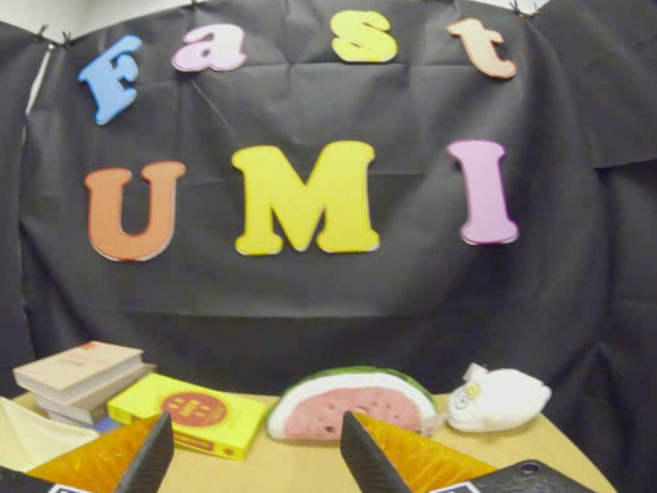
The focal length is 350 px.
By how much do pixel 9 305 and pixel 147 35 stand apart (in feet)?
3.891

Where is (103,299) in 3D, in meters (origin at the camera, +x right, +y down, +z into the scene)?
(-0.646, 0.174, 0.840)

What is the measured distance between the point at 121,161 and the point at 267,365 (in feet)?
2.629

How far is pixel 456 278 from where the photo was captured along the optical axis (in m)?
0.839

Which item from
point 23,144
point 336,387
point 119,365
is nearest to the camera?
point 336,387

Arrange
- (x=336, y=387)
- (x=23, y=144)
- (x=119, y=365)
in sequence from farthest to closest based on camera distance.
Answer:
(x=23, y=144), (x=119, y=365), (x=336, y=387)

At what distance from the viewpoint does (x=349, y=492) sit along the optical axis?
37.1cm

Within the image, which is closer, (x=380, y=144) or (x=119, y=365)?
(x=119, y=365)

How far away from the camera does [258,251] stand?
85.5 cm

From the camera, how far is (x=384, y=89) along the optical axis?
0.861 metres

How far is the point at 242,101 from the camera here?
34.00 inches

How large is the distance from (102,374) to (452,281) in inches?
33.64

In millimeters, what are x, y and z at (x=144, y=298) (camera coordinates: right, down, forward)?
(-500, 161, 842)

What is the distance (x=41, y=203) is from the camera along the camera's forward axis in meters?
0.825

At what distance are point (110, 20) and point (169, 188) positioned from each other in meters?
0.998

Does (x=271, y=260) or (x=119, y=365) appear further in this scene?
(x=271, y=260)

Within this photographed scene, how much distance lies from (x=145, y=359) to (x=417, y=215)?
865mm

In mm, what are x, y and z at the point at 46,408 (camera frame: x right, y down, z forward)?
(-512, 353, 412)

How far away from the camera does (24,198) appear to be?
81.4 centimetres

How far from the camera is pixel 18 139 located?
2.565 ft

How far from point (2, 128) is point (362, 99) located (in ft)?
3.895

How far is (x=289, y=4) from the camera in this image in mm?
865

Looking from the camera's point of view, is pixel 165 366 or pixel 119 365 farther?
pixel 165 366
